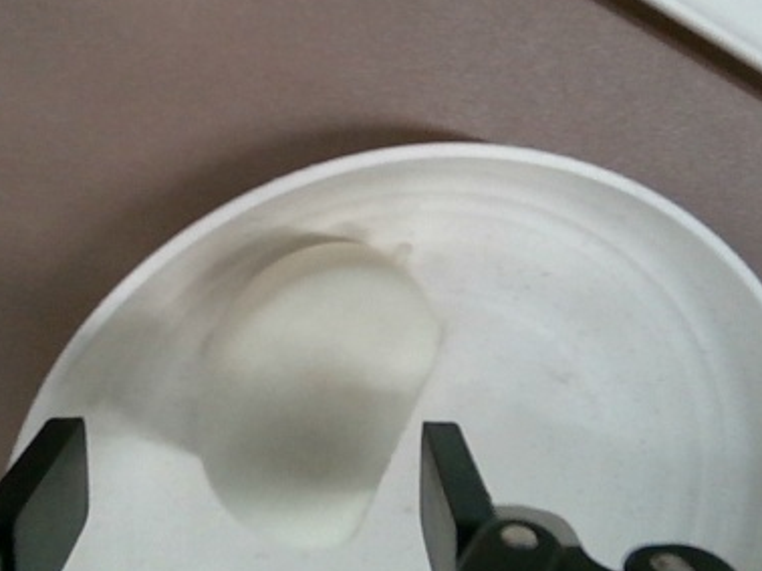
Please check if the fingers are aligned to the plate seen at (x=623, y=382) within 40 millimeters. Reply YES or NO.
NO
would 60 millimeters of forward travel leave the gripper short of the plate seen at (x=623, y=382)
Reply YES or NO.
NO
